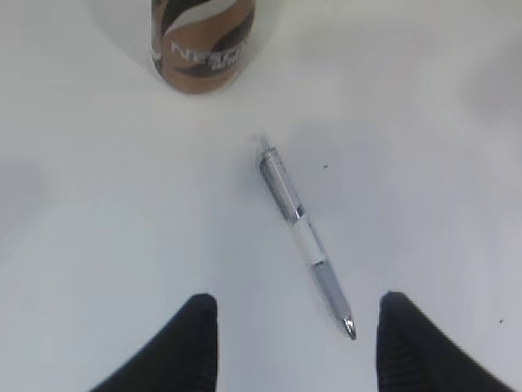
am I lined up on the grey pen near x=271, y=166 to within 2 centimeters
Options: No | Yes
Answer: No
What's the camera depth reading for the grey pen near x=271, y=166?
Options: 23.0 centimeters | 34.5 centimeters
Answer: 34.5 centimeters
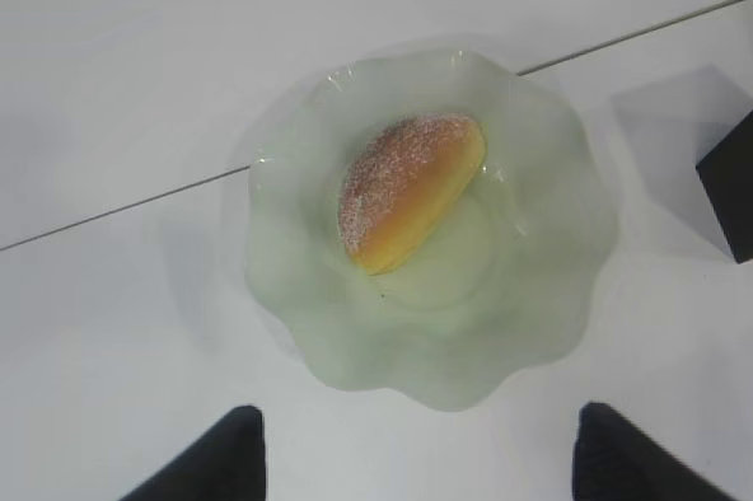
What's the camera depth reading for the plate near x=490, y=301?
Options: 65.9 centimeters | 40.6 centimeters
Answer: 40.6 centimeters
